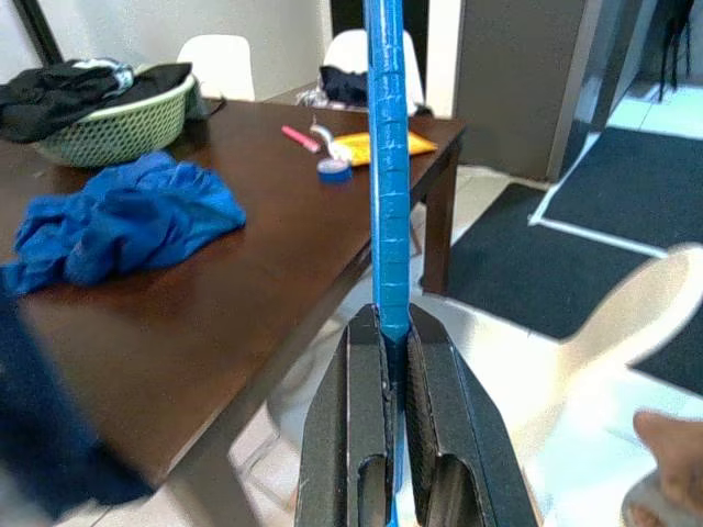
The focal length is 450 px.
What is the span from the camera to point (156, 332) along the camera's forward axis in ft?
1.329

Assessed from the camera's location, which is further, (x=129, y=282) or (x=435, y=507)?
(x=129, y=282)

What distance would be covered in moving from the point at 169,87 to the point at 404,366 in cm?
81.9

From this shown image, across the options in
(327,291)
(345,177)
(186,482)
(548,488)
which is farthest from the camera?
(548,488)

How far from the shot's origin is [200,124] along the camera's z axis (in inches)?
35.22

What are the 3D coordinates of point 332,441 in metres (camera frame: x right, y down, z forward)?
(-0.003, 0.029, 0.070)

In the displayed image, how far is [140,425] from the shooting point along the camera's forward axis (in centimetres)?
32.3

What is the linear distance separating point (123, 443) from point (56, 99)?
54.5 centimetres

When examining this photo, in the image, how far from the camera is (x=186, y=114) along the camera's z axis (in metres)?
0.888

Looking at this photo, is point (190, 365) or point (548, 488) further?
point (548, 488)

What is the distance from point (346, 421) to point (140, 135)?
2.515 ft

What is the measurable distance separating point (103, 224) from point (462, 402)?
46.1 centimetres

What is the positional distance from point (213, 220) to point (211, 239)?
0.079 ft

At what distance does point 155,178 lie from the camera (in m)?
0.509

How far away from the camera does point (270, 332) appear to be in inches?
15.79

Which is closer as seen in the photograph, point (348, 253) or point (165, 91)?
point (348, 253)

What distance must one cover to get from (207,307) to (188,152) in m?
0.435

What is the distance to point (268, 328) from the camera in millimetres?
405

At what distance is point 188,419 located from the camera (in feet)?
1.068

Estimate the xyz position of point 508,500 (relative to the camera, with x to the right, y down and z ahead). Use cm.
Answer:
(2.2, 3.4, 6.2)

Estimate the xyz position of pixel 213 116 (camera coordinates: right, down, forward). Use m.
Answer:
(-0.294, -0.295, 0.928)

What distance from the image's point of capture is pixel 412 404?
0.259 ft

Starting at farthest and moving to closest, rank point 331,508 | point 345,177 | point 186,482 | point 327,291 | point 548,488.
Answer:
point 548,488
point 345,177
point 327,291
point 186,482
point 331,508
